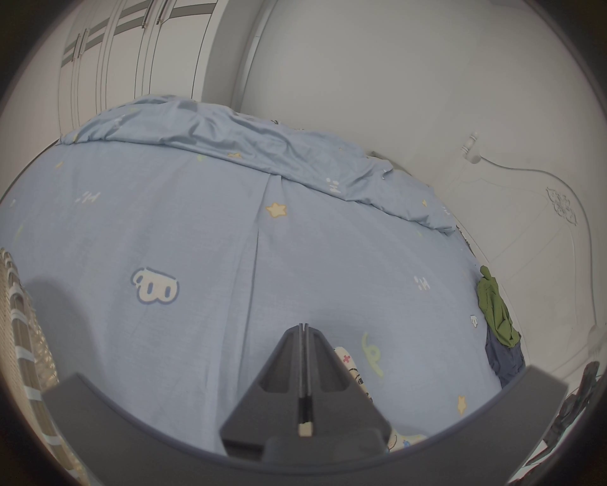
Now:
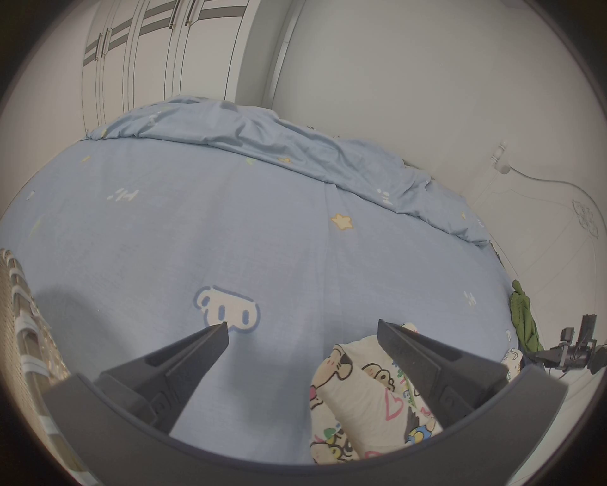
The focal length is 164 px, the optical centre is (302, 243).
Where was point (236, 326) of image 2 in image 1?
[160, 299]
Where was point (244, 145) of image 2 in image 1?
[197, 143]
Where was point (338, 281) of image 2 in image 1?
[256, 263]
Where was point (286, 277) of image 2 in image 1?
[206, 260]
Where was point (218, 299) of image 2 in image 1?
[149, 277]
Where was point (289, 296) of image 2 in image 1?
[206, 275]
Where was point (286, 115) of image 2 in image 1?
[256, 109]
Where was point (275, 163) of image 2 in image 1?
[223, 158]
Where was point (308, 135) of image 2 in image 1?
[258, 130]
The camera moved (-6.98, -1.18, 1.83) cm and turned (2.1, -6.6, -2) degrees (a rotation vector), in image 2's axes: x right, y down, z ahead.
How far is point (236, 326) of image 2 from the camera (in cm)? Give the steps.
Match in image 1: (160, 299)
Lens distortion: too large to triangulate
Depth by eye ≈ 11.1 cm
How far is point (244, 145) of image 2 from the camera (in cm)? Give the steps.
Match in image 1: (197, 143)
Lens distortion: too large to triangulate
Depth by eye ≈ 31.0 cm
